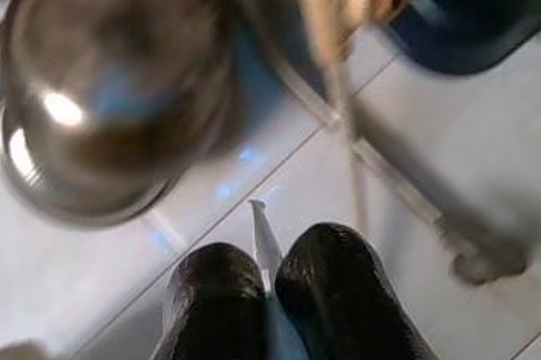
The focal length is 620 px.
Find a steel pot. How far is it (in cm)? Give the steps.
Position in the image: (115, 62)
Edge pixels: (3, 81), (234, 94)
Size in the image = √((234 - 3)² + (94 - 81)²) = 231 px
Actual size ≈ 16.3 cm
Depth = focal length × actual size / size in the image = 620 × 16.3 / 231 = 43.7 cm
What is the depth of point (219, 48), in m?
0.437
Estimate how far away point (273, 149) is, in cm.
52.6
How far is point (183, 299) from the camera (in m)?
0.083
